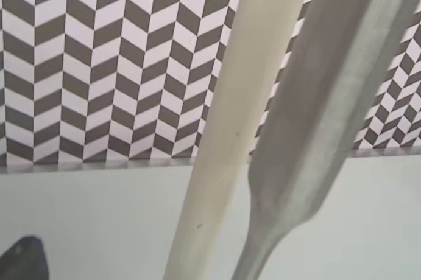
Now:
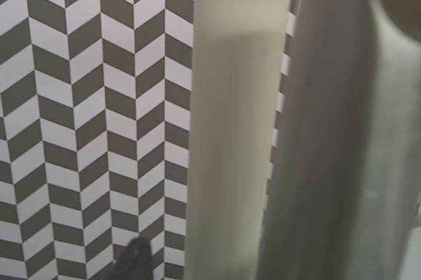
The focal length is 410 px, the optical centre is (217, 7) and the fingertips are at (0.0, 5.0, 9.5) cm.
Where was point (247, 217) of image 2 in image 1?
[296, 0]
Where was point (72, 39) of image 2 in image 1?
out of view
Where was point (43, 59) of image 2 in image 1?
out of view
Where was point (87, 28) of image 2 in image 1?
out of view
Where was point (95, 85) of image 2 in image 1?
out of view
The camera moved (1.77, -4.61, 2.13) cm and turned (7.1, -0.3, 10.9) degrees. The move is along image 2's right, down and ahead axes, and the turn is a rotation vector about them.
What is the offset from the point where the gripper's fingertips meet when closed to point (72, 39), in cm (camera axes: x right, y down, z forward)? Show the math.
In image 1: out of view, so can't triangulate
Depth by eye ≈ 32.1 cm
Right of the camera = (x − centre x) × depth ÷ focal length = (72 − 217) × 32.1 ÷ 410 = -11.4 cm
Down from the camera = (y − centre y) × depth ÷ focal length = (39 − 7) × 32.1 ÷ 410 = 2.5 cm
From the fingertips = (right, down, depth) − fingertips = (-11.4, 2.5, 32.1) − (0.0, 5.0, 9.5) = (-11.4, -2.5, 22.6) cm
Between the fingers? no
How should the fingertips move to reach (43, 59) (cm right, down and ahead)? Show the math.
In image 1: out of view, so can't triangulate
Depth by eye ≈ 31.9 cm
Right of the camera ≈ -13.6 cm
Down from the camera ≈ 3.9 cm
From the fingertips = (right, down, depth) − fingertips = (-13.6, 3.9, 31.9) − (0.0, 5.0, 9.5) = (-13.6, -1.1, 22.4) cm
Between the fingers? no
